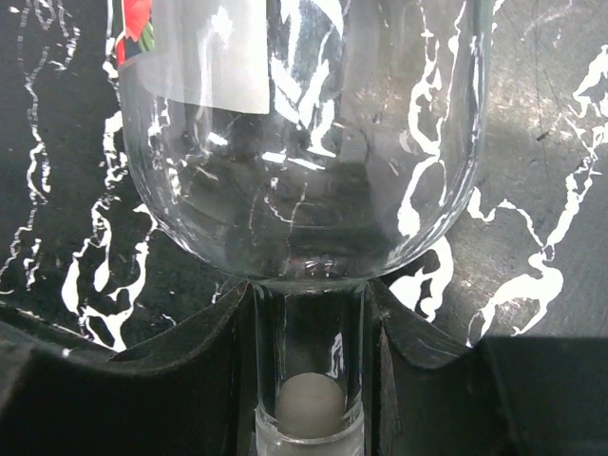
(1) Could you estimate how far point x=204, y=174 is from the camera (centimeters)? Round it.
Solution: 11 cm
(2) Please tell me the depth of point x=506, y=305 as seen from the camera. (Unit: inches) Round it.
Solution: 6 in
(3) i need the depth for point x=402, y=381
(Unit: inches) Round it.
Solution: 3 in
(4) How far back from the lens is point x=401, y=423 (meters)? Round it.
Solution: 0.07 m
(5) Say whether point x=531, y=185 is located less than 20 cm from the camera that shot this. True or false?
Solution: true
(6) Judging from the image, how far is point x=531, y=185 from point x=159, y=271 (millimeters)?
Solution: 159 mm
